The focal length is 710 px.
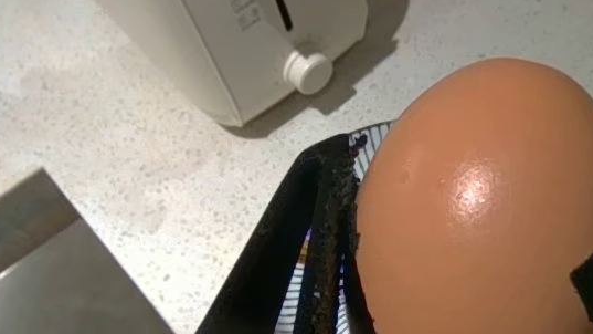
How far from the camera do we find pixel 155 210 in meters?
0.489

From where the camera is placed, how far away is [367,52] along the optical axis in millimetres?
523

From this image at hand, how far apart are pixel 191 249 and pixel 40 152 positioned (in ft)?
0.462

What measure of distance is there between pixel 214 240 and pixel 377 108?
140mm

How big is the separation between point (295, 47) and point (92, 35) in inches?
7.77

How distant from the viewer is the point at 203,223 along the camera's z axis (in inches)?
18.76

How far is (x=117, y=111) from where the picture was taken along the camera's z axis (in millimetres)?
537

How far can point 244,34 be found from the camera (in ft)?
1.397

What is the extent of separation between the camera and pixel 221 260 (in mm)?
460

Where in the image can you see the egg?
[490, 247]

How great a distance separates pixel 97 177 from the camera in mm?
511

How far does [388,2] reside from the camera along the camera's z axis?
0.543m

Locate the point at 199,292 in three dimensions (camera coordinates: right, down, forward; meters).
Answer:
(-0.057, 0.077, 0.451)

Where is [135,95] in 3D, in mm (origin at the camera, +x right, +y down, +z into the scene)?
(-112, -50, 541)
